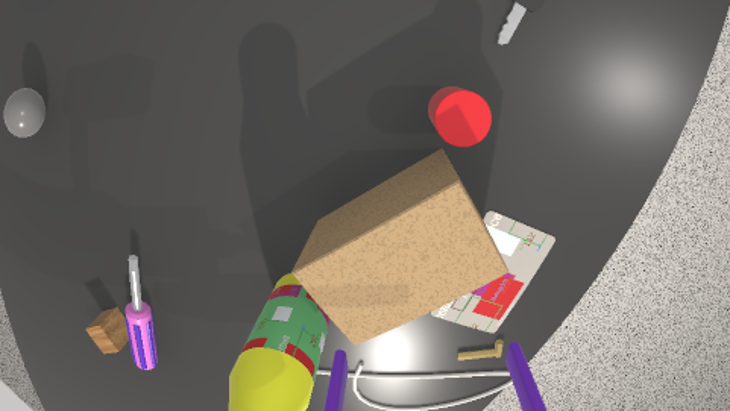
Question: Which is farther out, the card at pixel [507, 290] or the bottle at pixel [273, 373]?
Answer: card

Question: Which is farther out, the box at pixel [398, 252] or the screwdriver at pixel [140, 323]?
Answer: screwdriver

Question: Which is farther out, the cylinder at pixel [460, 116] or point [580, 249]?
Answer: point [580, 249]

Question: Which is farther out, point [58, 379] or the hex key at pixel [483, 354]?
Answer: point [58, 379]

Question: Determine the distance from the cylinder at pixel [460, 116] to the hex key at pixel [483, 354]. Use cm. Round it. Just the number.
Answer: 19

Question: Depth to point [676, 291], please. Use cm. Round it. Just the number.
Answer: 117

